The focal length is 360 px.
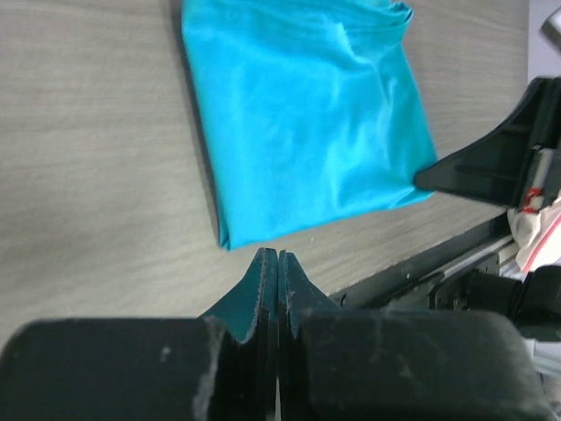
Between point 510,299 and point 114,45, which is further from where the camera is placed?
point 510,299

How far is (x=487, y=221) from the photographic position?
57.9 centimetres

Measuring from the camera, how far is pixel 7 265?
18.5 centimetres

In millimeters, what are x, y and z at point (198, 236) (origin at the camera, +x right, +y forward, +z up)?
(-57, 250, -18)

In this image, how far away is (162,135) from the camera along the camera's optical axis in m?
0.231

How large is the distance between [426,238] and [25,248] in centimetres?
40.2

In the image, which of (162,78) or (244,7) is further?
(244,7)

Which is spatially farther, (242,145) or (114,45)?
(242,145)

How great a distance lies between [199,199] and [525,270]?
591mm

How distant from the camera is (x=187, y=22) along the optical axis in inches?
8.91

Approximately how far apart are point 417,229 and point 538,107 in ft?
0.634

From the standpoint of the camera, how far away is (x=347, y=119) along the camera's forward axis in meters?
0.310

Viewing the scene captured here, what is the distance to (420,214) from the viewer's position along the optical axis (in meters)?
0.429

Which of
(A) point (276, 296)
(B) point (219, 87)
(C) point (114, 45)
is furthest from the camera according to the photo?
(B) point (219, 87)

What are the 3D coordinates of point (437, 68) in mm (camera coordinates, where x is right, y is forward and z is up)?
(191, 432, 173)

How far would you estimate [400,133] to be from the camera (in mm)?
338

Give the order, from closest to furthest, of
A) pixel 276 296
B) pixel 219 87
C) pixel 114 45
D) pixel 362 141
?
pixel 276 296, pixel 114 45, pixel 219 87, pixel 362 141

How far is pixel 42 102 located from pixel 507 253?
662 millimetres

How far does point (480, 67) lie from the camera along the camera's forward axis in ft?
1.657

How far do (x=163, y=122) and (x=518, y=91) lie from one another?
621 mm

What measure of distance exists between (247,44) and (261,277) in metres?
0.201

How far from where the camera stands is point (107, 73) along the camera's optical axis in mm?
208

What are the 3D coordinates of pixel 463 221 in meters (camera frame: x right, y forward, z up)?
(0.258, 0.500, -0.015)
